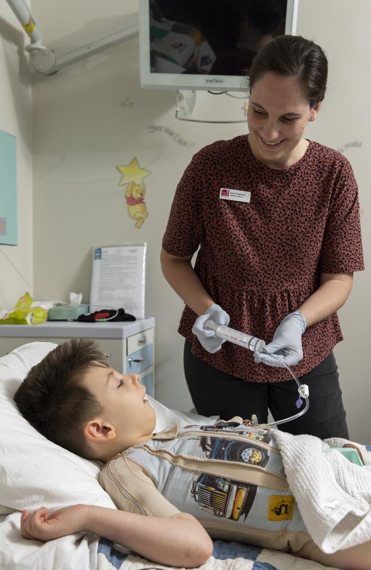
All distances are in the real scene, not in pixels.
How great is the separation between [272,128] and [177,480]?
2.78 ft

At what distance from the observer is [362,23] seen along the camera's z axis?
245 cm

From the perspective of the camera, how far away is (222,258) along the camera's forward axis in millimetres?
1531

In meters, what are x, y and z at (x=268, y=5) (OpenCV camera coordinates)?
(0.32, -1.09, 2.17)

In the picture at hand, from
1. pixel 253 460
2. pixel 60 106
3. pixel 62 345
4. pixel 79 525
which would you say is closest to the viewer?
pixel 79 525

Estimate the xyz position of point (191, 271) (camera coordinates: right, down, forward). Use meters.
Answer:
(0.02, -0.04, 1.61)

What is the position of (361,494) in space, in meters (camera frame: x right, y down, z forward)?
(0.33, 0.39, 1.03)

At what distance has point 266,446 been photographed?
3.86ft

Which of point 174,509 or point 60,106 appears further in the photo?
point 60,106

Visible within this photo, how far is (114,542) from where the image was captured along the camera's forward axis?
1.01 metres

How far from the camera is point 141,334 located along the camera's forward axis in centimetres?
241

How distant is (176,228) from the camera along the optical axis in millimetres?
1577

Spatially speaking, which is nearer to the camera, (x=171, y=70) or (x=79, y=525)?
(x=79, y=525)

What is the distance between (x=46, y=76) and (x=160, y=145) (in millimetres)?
668

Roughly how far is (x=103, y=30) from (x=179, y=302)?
50.7 inches

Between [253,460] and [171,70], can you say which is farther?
[171,70]

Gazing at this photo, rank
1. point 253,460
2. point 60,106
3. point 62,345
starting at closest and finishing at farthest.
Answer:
point 253,460 < point 62,345 < point 60,106

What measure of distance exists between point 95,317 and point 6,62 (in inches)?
48.5

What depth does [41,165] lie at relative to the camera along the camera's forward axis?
9.05 feet

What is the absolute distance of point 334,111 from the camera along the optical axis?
2506 mm

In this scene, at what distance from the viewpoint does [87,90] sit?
269 cm

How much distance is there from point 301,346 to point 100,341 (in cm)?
98

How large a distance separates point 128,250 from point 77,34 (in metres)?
1.07
